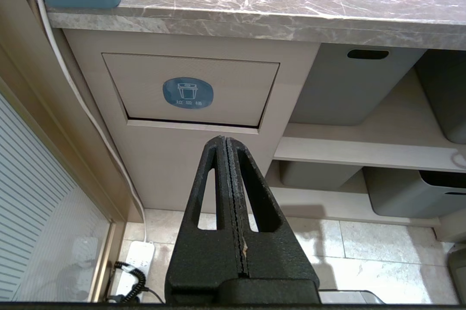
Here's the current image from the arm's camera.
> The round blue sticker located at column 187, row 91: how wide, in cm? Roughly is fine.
10 cm.
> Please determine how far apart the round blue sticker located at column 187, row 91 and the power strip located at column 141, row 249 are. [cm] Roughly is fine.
70 cm.
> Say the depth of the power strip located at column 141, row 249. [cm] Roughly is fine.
104 cm.
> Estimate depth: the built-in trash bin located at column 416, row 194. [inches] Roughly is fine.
35 in.
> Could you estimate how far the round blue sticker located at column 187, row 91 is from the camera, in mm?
560 mm.
